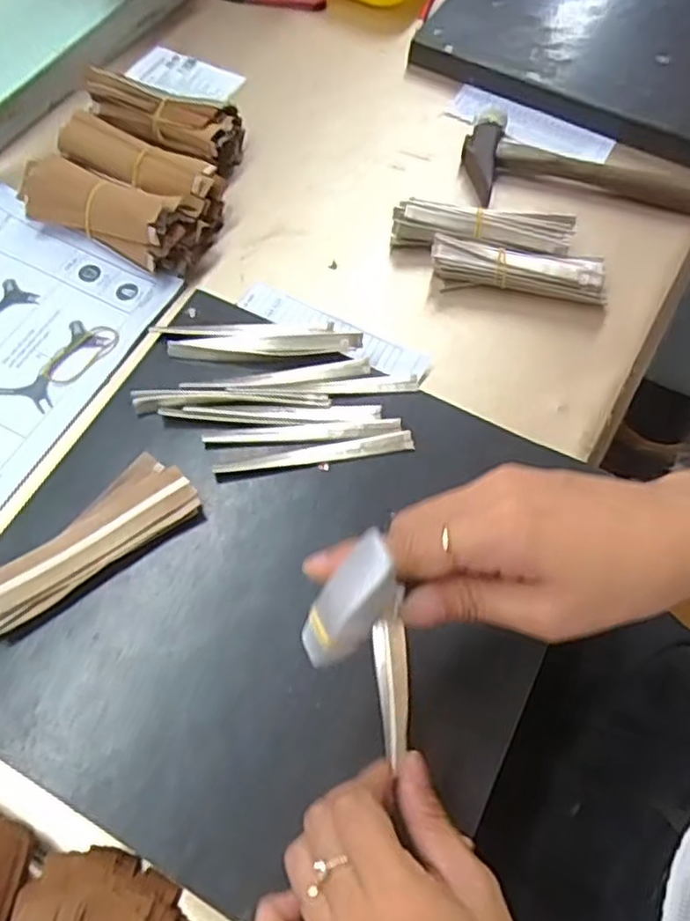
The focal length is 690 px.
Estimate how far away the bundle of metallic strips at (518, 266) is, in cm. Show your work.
Endpoints: (431, 259), (605, 286)
Real size ~ 12.9 cm
Size in pixels = sqrt((605 - 431)**2 + (286 - 259)**2) = 176 px
Distance = focal length * real size / size in pixels = 690 * 12.9 / 176 = 50.6 cm
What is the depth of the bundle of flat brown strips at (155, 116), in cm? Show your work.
Endpoints: (86, 76), (243, 148)
Real size ~ 14.0 cm
Size in pixels = sqrt((243 - 86)**2 + (148 - 76)**2) = 173 px
Distance = focal length * real size / size in pixels = 690 * 14.0 / 173 = 55.8 cm
